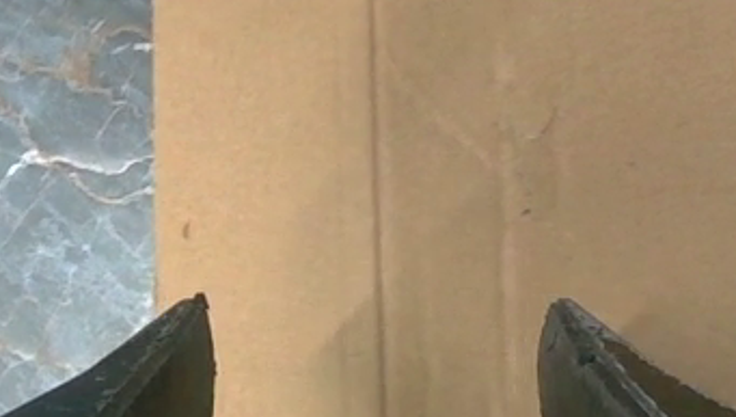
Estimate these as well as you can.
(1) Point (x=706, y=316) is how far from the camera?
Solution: Estimated at 0.173 m.
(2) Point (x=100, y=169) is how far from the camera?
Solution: Estimated at 0.261 m.
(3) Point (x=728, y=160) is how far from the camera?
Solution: Estimated at 0.176 m.
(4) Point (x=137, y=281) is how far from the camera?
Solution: Estimated at 0.255 m.
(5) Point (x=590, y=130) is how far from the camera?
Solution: Estimated at 0.181 m.
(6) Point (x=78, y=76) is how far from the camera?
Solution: Estimated at 0.265 m.
